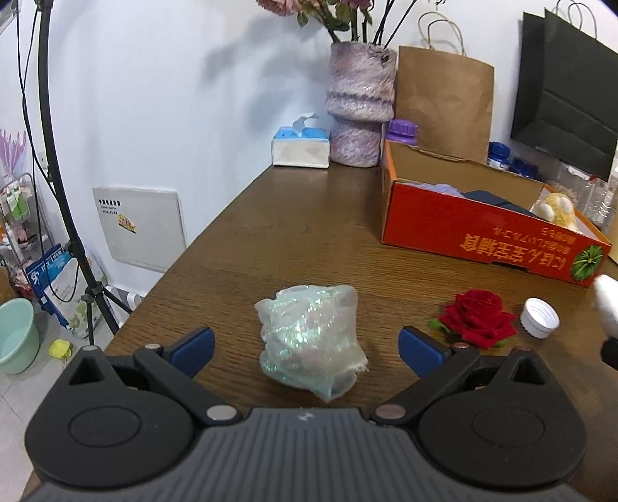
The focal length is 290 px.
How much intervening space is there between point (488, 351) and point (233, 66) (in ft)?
2.325

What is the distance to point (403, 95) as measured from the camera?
479mm

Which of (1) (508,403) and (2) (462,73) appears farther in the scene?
(2) (462,73)

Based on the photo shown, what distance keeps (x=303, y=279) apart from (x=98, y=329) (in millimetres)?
1235

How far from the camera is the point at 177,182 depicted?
2.483ft

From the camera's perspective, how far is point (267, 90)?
57.4cm

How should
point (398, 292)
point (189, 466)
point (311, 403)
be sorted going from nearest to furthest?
point (189, 466)
point (311, 403)
point (398, 292)

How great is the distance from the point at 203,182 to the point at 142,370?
29.31 inches

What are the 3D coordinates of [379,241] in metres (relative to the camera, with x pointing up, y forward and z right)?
(0.018, 0.306, 0.078)

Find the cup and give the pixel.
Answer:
[311,337]

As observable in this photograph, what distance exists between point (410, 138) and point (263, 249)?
1.176ft

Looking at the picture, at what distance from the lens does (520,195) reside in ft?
1.361

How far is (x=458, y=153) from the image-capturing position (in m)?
0.484

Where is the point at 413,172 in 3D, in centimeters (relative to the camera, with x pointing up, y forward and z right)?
(14.6, 45.4, 18.1)

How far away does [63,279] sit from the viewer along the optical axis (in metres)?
0.865

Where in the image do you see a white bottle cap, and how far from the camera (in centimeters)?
(539,317), 18.8 centimeters

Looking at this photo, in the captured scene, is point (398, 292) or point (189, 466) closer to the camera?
point (189, 466)

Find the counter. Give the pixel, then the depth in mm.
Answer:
[294,231], 314 mm

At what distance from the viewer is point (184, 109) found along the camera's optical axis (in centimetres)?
62.9

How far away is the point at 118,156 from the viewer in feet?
2.433
